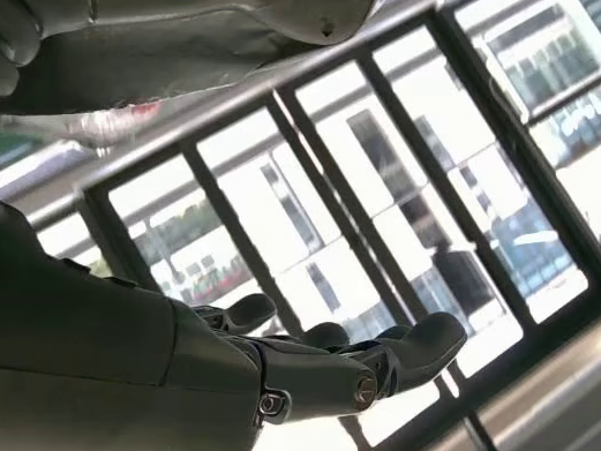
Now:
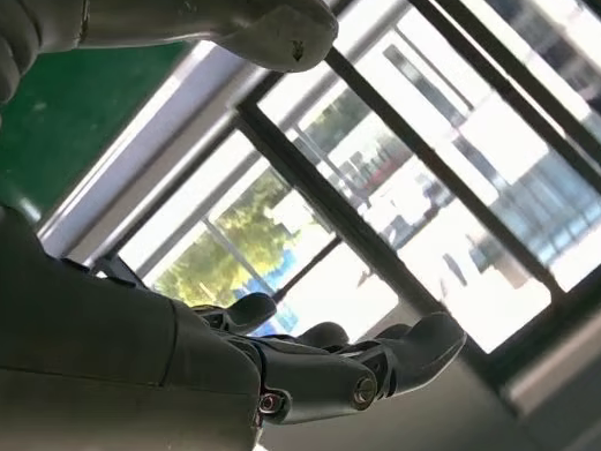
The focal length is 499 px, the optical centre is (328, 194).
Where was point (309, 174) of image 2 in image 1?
[144, 277]
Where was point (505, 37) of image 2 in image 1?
[362, 188]
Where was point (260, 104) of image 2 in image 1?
[111, 192]
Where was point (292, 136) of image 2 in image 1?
[138, 230]
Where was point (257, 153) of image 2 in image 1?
[92, 239]
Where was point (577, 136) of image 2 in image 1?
[404, 293]
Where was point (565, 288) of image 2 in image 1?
[372, 443]
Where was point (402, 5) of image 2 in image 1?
[277, 137]
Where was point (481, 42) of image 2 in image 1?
[340, 189]
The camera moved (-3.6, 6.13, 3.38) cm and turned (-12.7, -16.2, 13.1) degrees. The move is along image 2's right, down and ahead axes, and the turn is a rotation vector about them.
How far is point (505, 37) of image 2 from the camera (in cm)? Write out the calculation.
Match in image 1: (362, 188)
Lens distortion: small
Without the rotation = (362, 188) rotated by (12.7, 16.2, -13.1) degrees = (497, 46)
Parallax in y = 46 - 37 = 9 px, too small to triangulate
Depth ≈ 264.9 cm
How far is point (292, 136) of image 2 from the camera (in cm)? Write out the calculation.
Match in image 1: (138, 230)
Lens distortion: small
Without the rotation = (138, 230) rotated by (12.7, 16.2, -13.1) degrees = (287, 144)
Parallax in y = 144 - 136 = 8 px, too small to triangulate
Depth ≈ 271.2 cm
